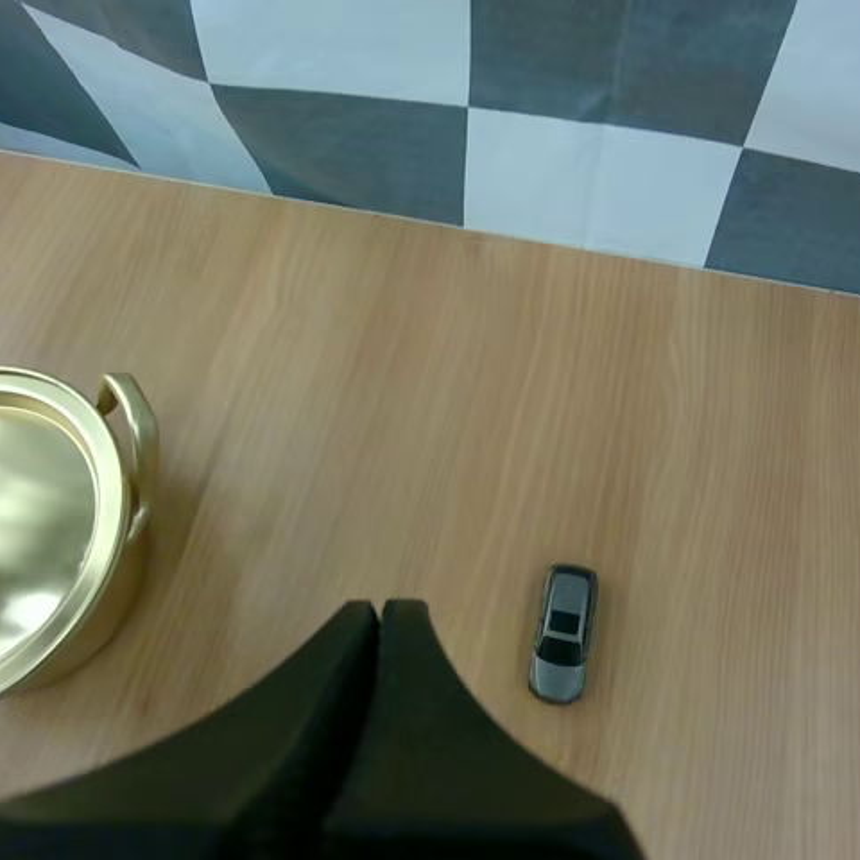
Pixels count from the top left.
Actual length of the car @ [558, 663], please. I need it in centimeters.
around 6.5 cm
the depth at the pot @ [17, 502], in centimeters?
around 32.3 cm
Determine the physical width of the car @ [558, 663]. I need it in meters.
around 0.025 m
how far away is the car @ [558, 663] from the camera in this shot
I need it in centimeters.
around 33.0 cm
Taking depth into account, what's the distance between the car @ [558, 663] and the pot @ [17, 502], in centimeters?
around 26.6 cm
